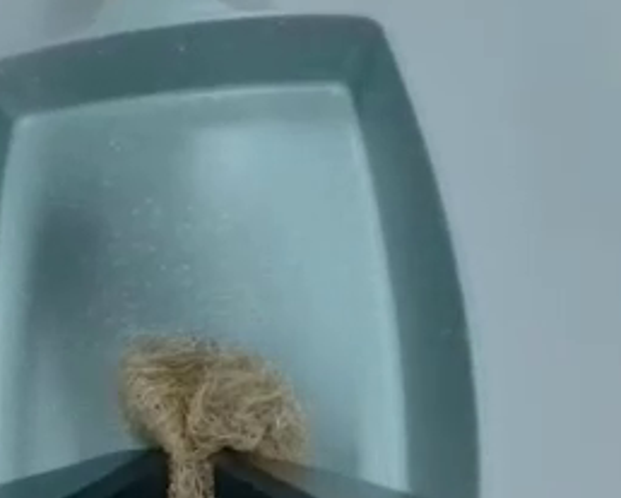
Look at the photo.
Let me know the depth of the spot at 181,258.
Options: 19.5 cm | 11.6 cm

11.6 cm

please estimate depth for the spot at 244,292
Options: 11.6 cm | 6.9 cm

11.6 cm

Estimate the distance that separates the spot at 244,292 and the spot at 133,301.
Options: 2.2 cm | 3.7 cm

3.7 cm

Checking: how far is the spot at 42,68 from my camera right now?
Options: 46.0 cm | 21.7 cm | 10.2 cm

10.2 cm

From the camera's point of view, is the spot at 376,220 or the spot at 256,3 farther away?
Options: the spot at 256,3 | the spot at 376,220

the spot at 256,3

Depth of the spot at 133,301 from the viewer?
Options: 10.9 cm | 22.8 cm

10.9 cm

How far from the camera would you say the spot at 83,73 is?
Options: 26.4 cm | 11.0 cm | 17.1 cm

11.0 cm

